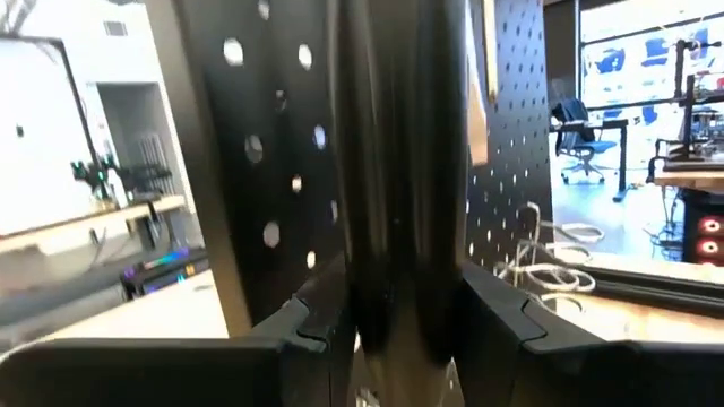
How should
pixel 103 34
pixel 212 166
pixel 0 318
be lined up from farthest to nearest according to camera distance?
pixel 103 34, pixel 0 318, pixel 212 166

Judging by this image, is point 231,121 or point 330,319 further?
point 231,121

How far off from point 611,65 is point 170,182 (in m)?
3.971

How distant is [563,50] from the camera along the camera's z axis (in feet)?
11.201

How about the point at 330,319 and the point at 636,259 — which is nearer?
the point at 330,319

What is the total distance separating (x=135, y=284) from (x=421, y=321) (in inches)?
91.23

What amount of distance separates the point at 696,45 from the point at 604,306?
3.610m

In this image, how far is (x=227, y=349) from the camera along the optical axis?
0.035m

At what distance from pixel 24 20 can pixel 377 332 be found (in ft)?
11.653

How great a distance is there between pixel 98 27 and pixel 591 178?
437.2 cm

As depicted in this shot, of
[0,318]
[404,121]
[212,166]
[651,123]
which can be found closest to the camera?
[404,121]

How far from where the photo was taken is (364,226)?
0.074 meters

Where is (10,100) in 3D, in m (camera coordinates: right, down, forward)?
(-2.313, -0.697, 2.367)

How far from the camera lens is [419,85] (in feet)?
0.207

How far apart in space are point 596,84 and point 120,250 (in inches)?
167.13

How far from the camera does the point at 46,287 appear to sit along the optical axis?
2.223 m

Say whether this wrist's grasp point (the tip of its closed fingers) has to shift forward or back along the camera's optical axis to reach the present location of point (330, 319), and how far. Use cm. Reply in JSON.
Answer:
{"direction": "back", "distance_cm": 4.4}

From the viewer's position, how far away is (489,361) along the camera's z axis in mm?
68

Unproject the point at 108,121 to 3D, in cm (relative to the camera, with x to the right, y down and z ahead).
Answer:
(-197.0, -65.4, 277.3)

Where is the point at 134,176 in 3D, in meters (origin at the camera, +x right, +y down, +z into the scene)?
(-1.763, -0.229, 2.766)

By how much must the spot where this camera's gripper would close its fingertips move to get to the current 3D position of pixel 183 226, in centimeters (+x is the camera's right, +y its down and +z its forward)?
(-132.7, 12.4, 253.1)

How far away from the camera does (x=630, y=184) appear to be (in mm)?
3239

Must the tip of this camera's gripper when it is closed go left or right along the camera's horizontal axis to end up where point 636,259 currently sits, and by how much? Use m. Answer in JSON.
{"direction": "right", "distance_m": 0.461}

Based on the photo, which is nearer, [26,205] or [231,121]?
[231,121]

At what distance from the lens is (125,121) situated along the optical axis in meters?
2.875

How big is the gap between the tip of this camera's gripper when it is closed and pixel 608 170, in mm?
3971

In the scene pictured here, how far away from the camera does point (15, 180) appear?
2340mm
